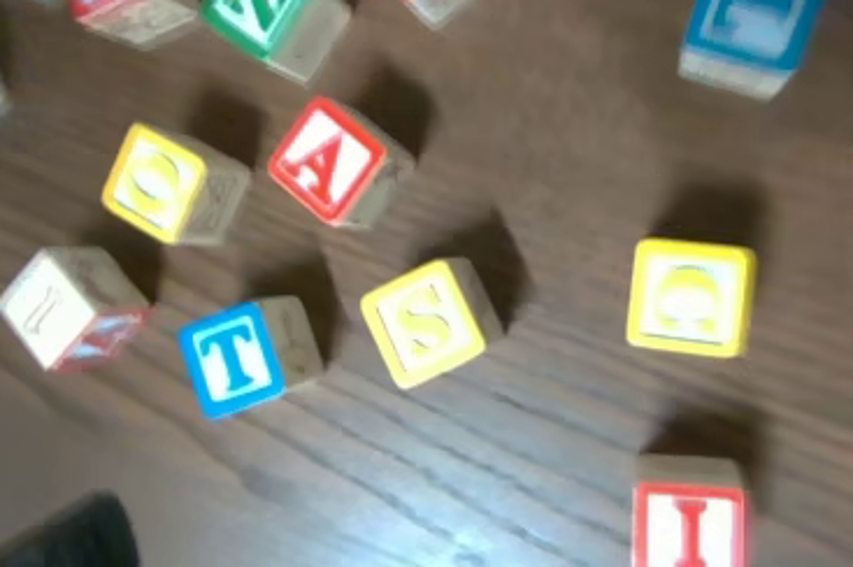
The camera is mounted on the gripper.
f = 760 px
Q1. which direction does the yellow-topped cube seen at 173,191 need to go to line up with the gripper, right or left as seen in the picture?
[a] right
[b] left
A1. a

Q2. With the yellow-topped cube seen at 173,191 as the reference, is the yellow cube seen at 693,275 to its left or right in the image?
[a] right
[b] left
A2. a

